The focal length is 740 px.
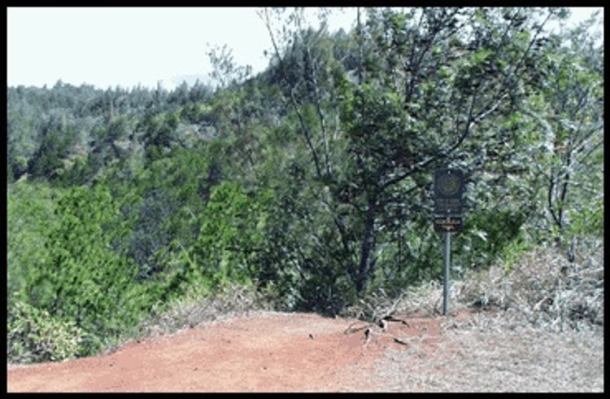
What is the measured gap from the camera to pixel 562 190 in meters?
11.3

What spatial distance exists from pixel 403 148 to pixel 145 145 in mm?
36000

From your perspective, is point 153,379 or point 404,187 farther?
point 404,187

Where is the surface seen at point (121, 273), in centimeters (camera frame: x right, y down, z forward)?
(-441, 177, 1780)

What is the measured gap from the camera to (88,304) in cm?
1697

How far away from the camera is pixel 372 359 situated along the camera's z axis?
611 cm

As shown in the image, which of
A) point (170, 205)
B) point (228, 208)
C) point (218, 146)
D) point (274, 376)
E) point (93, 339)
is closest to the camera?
point (274, 376)

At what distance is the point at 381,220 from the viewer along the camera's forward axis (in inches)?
452

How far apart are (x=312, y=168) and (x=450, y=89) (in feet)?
9.54

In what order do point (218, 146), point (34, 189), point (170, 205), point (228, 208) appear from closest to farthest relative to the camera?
point (228, 208) → point (218, 146) → point (170, 205) → point (34, 189)

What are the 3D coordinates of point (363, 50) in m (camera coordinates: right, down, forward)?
(0.96, -2.43, 12.09)

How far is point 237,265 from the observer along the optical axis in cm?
1369

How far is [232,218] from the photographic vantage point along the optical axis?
15.6 m

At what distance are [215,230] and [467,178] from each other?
646 centimetres

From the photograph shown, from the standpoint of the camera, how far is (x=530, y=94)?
34.2 feet

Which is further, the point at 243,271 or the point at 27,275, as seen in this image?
the point at 27,275

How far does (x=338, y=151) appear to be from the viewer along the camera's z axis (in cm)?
1222

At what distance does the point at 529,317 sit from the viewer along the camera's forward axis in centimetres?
716

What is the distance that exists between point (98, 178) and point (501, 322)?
90.3ft

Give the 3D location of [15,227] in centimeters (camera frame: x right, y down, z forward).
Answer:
(-754, 73, 1923)

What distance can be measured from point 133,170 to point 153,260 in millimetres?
14360

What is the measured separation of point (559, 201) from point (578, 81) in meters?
1.75
